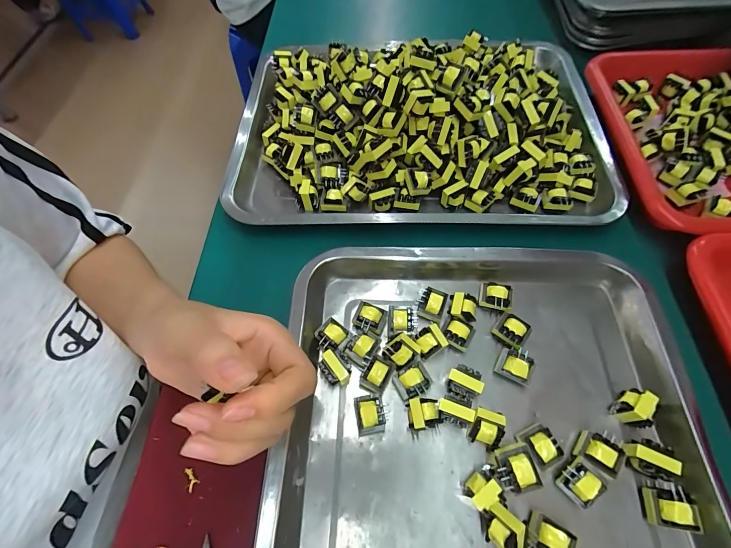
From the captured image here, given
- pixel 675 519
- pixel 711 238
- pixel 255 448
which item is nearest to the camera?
pixel 255 448

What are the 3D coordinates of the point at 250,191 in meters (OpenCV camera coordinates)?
(-0.120, -0.086, 0.351)

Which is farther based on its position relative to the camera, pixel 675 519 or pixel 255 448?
pixel 675 519

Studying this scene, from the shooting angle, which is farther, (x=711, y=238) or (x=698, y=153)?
(x=698, y=153)

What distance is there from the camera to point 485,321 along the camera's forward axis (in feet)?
0.915

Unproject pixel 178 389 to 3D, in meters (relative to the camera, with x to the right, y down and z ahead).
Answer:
(-0.128, 0.079, 0.228)

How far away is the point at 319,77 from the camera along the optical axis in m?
0.359

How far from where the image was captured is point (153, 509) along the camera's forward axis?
0.727 feet

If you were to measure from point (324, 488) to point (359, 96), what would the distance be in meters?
0.330

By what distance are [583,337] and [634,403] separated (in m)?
0.056

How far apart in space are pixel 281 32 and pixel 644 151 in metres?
0.604

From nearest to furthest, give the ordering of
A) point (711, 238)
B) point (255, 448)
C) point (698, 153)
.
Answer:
point (255, 448), point (711, 238), point (698, 153)

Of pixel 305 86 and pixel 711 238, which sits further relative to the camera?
pixel 305 86

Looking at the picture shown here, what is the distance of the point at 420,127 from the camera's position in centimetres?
32.4

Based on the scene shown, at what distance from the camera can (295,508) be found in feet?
0.713

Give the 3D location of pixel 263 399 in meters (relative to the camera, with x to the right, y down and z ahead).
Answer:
(-0.048, 0.060, 0.159)

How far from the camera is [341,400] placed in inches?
9.93

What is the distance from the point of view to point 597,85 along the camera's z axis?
1.266ft

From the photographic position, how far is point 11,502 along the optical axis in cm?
18.2

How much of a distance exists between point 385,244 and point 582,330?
0.571 ft

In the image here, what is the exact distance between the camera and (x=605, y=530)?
0.704ft

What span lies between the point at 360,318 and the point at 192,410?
0.455 ft

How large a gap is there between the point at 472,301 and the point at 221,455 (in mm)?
200
